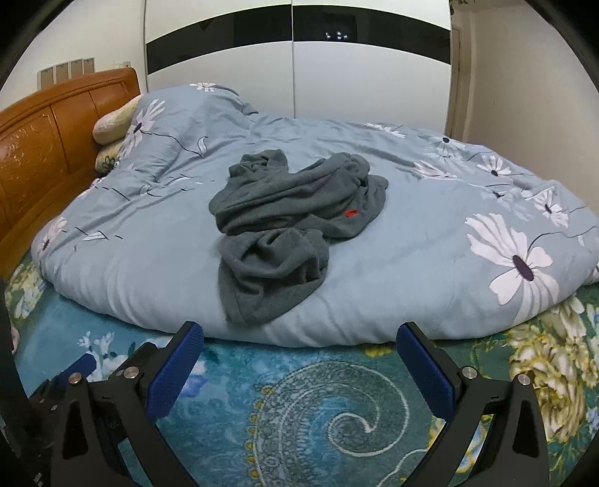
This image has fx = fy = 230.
Prompt: How far from the camera would you say the point at (467, 310) is?
Response: about 0.192 m

Prompt: Estimate the distance between the camera and the point at (291, 263).
Response: about 0.202 m

Prompt: What depth does the camera see the point at (212, 81) at?
Response: about 1.045 m

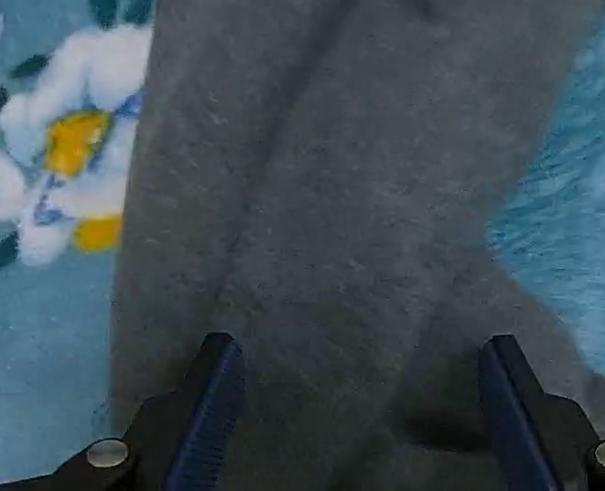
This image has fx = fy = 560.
Prompt: How far from the camera would you say the point at (229, 217) is?
Response: about 0.125 m

Prompt: Estimate the distance between the camera and the point at (22, 58).
Response: about 0.170 m

Prompt: What depth does the camera see the point at (101, 33) at?
Response: about 0.166 m

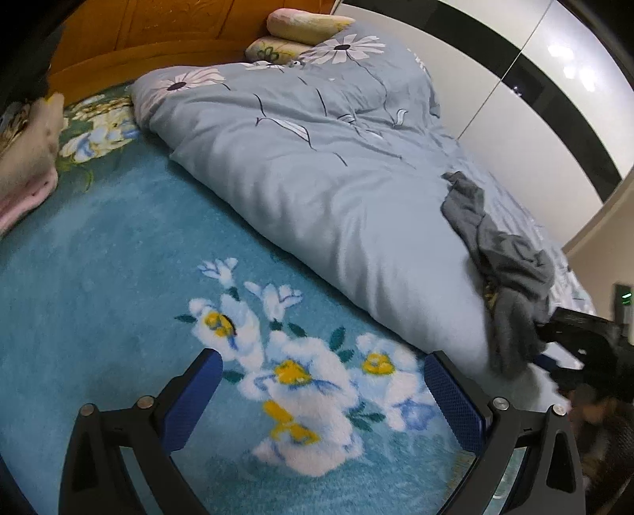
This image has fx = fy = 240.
Prompt: How far from the camera would you say the point at (147, 382) is?
Response: about 0.122 m

Prompt: Estimate the distance between the camera and the point at (247, 409).
Response: about 0.141 m

Prompt: What depth does the camera see the point at (399, 186) at?
Response: about 0.289 m

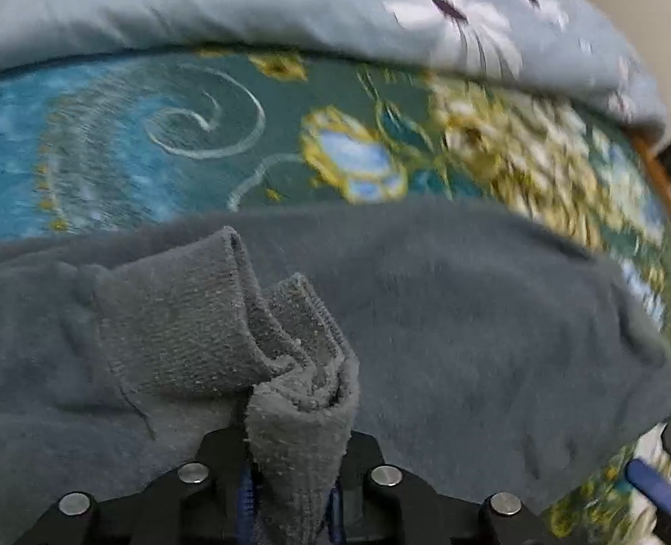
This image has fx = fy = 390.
Prompt: How far from the camera would you say the point at (452, 64) is?
Response: about 0.353 m

Prompt: Estimate the distance between the camera and the point at (70, 298).
Response: about 0.127 m

Prompt: What depth does the camera see the point at (15, 60) at?
Response: about 0.177 m

